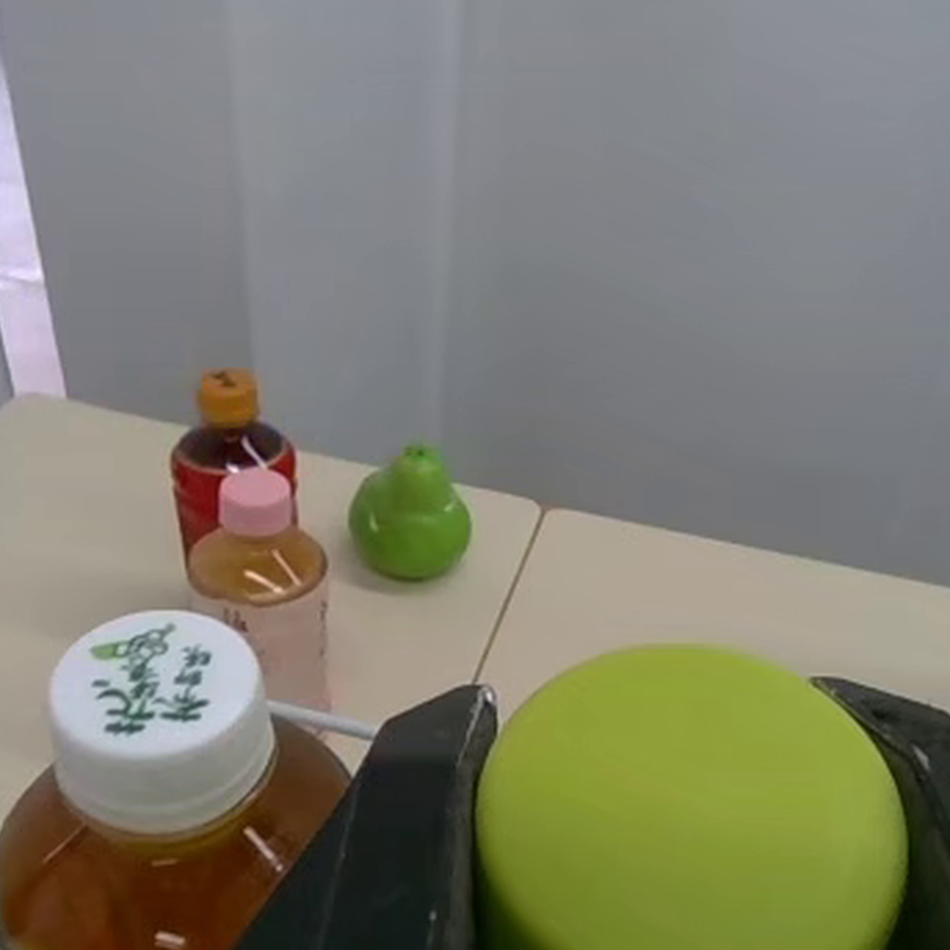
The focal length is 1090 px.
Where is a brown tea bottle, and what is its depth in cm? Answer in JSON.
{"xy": [258, 575], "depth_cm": 46.0}
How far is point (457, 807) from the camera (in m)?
0.07
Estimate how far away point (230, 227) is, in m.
0.82
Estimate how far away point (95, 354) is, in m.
0.93
